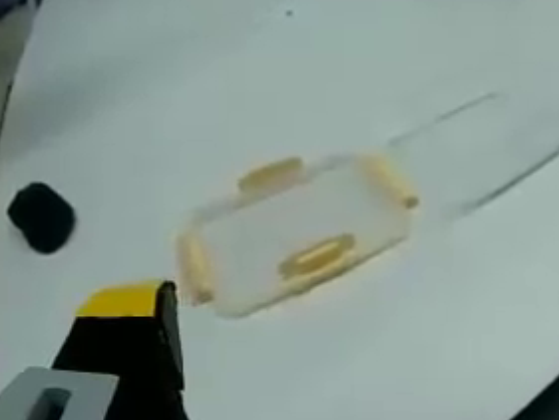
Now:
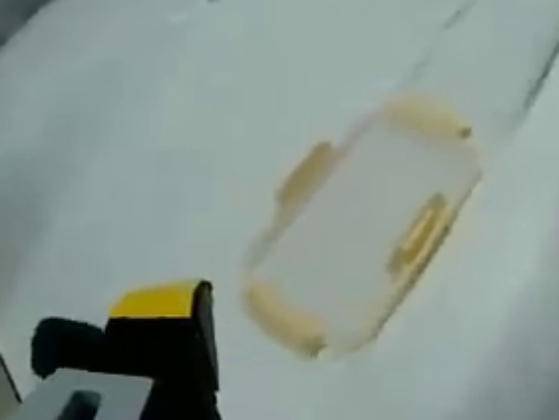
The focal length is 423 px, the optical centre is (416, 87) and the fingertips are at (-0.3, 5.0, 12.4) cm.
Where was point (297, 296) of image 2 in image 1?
[217, 257]
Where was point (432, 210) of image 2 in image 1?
[338, 244]
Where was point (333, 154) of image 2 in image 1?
[301, 172]
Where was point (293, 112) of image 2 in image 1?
[293, 127]
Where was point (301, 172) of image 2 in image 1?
[266, 172]
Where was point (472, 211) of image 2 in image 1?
[379, 263]
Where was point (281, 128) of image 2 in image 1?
[278, 135]
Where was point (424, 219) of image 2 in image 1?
[326, 247]
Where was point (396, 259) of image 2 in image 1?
[288, 266]
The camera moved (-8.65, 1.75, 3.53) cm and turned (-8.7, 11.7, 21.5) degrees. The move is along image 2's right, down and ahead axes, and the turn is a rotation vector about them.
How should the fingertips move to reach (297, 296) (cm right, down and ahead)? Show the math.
In image 1: (217, 257)
Lens distortion: too large to triangulate
Estimated depth ≈ 25.0 cm
Right of the camera ≈ -7.9 cm
Down from the camera ≈ 13.9 cm
From the fingertips = (right, down, depth) − fingertips = (-7.9, 13.9, 25.0) − (-0.3, 5.0, 12.4) = (-7.6, 8.9, 12.6) cm
Would the fingertips close on that exact spot? no
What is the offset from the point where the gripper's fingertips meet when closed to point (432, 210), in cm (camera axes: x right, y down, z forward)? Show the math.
In image 1: (338, 244)
Lens distortion: small
Without the rotation = (338, 244) rotated by (8.7, -11.7, -21.5) degrees = (305, 214)
Parallax in x = 305 − 432 = -127 px
Pixels from centre = 305 − 416 = -111 px
Depth = (focal length × move right − pixels from centre × move ahead) ÷ parallax = (423 × (-8.65) − (-111) × 3.53) ÷ (-127) = (-3658.95 − (-391.83)) ÷ (-127) = -3267.12 ÷ (-127) = 25.7 cm
Right of the camera ≈ 1.0 cm
Down from the camera ≈ 7.7 cm
From the fingertips = (right, down, depth) − fingertips = (1.0, 7.7, 25.7) − (-0.3, 5.0, 12.4) = (1.3, 2.7, 13.3) cm
Would the fingertips close on that exact spot? no
